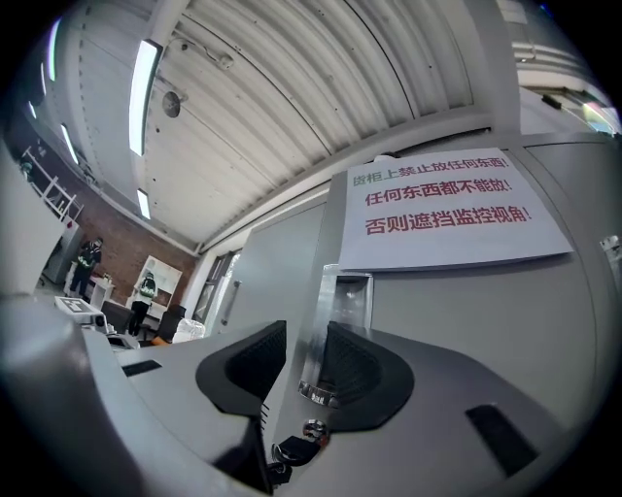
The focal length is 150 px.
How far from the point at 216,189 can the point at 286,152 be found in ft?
3.950

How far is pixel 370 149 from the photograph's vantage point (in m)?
0.865

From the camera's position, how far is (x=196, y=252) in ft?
11.969

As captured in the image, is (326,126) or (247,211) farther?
(247,211)

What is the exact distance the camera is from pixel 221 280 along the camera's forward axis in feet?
8.389

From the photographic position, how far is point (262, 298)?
0.754 ft

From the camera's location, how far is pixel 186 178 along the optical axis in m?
1.591

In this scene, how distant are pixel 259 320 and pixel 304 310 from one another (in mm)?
90

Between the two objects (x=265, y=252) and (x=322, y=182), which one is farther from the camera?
(x=322, y=182)

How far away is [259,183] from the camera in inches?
61.90

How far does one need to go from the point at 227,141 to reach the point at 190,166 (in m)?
0.773

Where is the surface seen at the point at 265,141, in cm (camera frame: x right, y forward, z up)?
(-38.6, 111.4, 97.0)

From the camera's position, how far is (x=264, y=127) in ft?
3.293

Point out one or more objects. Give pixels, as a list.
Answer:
- dark fob (293, 450)

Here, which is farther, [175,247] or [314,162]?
[175,247]

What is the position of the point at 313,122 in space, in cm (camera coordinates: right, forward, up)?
(3.4, 92.9, 98.0)

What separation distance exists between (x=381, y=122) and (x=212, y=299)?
336.4cm

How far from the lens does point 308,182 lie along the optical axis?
1231 millimetres
